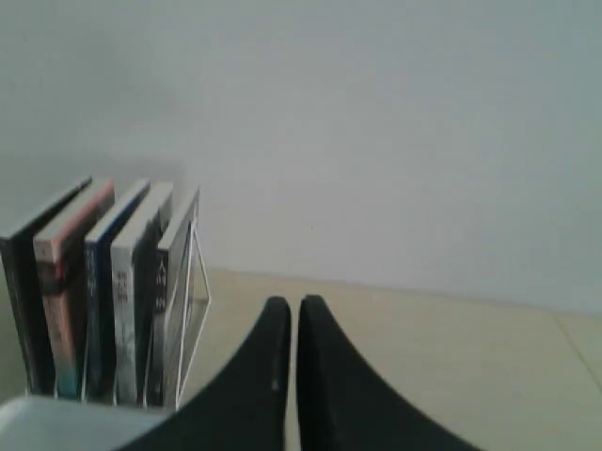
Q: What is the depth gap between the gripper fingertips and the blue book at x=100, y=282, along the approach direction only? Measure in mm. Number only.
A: 278
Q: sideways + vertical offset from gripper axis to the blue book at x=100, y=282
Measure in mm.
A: left: 180; down: 144
